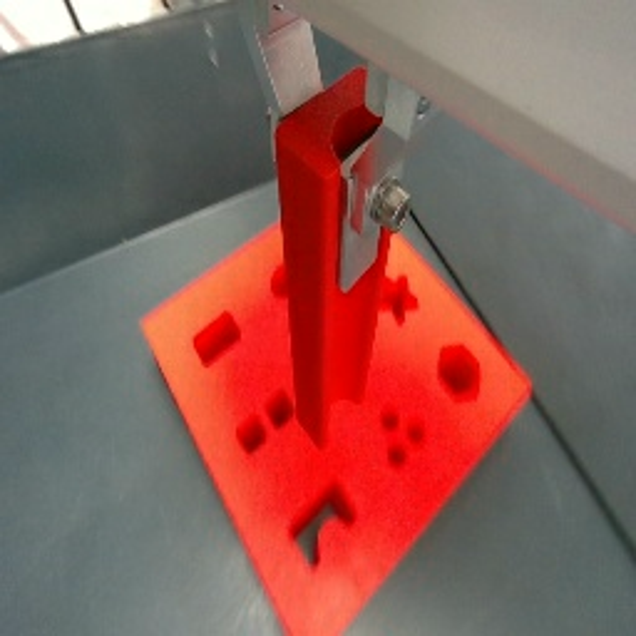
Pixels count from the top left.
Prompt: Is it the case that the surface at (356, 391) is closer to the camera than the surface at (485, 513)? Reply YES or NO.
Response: YES

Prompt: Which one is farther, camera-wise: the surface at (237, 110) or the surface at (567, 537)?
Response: the surface at (237, 110)

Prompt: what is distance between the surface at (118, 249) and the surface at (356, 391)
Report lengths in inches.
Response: roughly 12.3in

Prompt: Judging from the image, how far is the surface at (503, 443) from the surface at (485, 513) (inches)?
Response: roughly 2.0in

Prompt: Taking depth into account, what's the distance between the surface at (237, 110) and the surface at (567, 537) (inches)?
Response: roughly 16.7in

